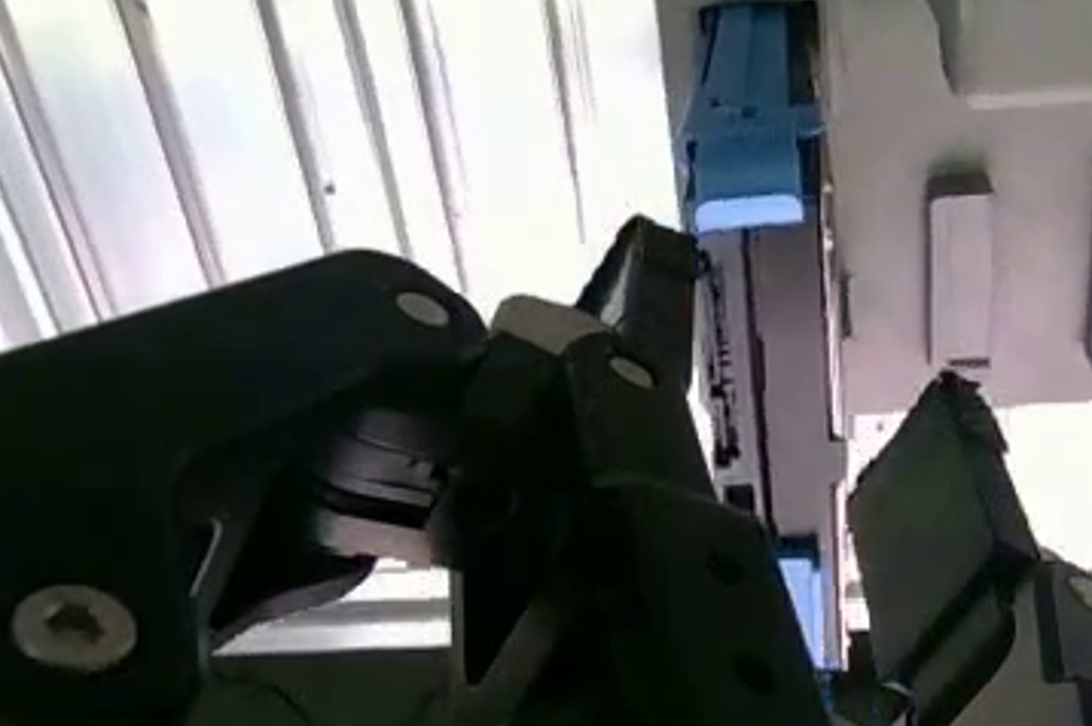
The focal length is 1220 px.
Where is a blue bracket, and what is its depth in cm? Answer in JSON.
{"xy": [745, 132], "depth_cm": 19.8}
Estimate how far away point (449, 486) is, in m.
0.105
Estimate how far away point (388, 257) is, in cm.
11.0
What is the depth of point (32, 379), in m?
0.078
